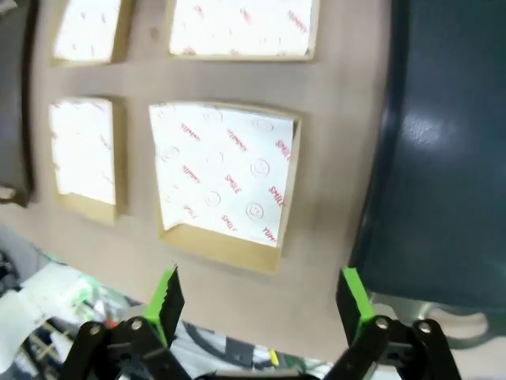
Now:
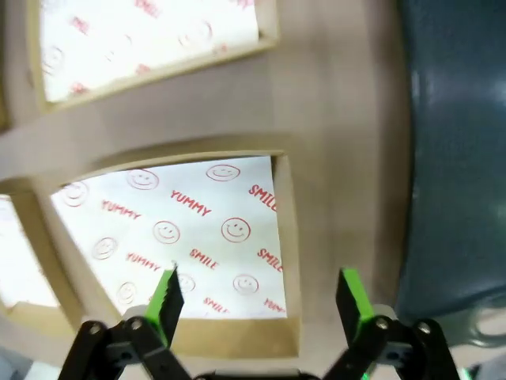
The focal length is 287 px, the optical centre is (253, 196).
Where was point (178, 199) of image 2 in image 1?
[229, 135]
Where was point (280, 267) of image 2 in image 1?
[281, 204]
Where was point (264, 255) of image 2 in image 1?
[273, 191]
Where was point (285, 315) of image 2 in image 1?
[274, 244]
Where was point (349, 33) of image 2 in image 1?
[361, 63]
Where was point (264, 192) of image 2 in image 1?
[284, 147]
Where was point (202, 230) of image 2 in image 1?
[239, 162]
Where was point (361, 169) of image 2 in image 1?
[350, 150]
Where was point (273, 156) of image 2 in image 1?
[295, 122]
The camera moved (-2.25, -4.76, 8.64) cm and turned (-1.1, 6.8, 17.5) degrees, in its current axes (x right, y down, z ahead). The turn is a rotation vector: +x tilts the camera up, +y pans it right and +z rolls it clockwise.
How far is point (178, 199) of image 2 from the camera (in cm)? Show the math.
In image 1: (229, 135)
Lens distortion: small
With the camera's turn undone = (229, 135) rotated by (1.1, -6.8, -17.5) degrees = (176, 144)
Shift in y = 144 - 199 = -55 px
Pixels from centre = 144 - 196 = -52 px
Depth = (focal length × move down - pixels from centre × move ahead) / shift = (287 × (-4.76) - (-52) × 8.64) / (-55) = (-1366.12 - (-449.28)) / (-55) = -916.84 / (-55) = 16.7 cm
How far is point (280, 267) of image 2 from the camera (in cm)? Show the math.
In image 1: (281, 204)
Lens distortion: small
With the camera's turn undone = (281, 204) rotated by (1.1, -6.8, -17.5) degrees = (248, 195)
Shift in y = 195 - 267 = -72 px
Pixels from centre = 195 - 196 = -1 px
Depth = (focal length × move down - pixels from centre × move ahead) / shift = (287 × (-4.76) - (-1) × 8.64) / (-72) = (-1366.12 - (-8.64)) / (-72) = -1357.48 / (-72) = 18.9 cm
